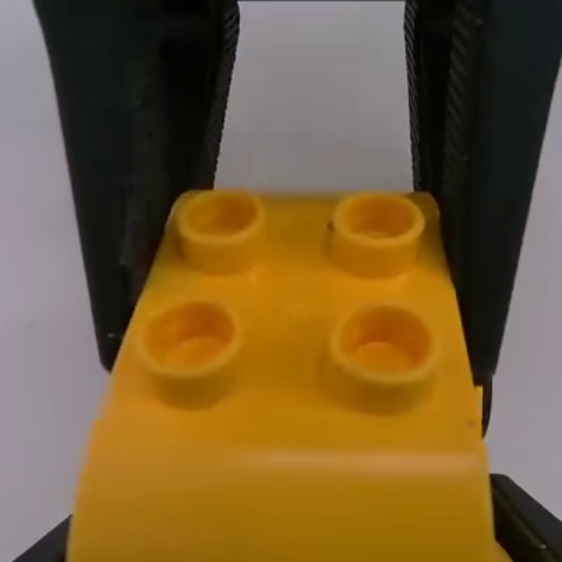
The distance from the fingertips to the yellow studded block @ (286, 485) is 5.3 cm.
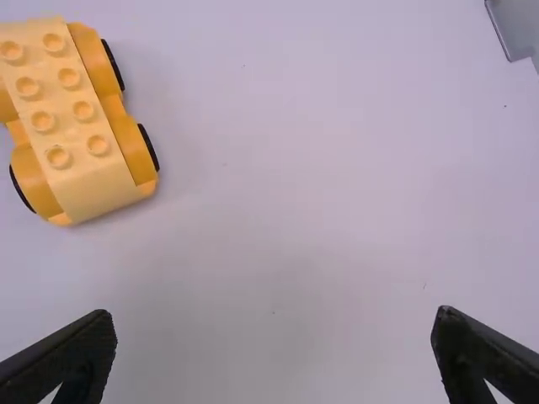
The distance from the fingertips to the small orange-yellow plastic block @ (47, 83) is 13.5 cm.
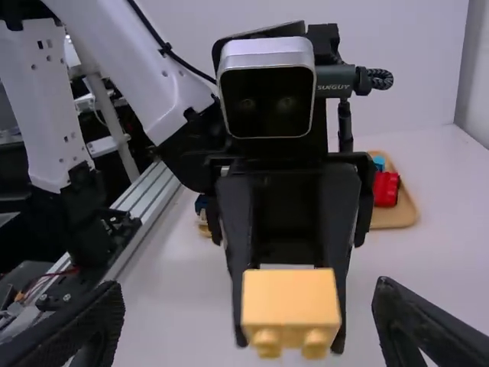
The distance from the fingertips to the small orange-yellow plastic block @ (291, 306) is 1.6 cm.
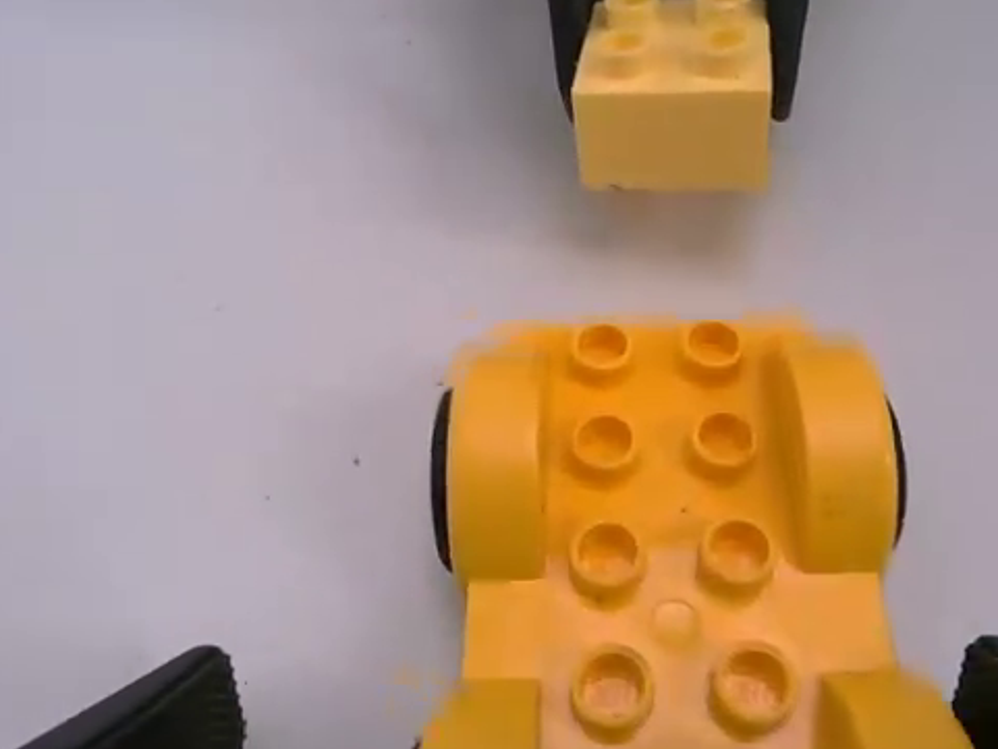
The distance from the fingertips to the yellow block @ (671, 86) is 9.2 cm.
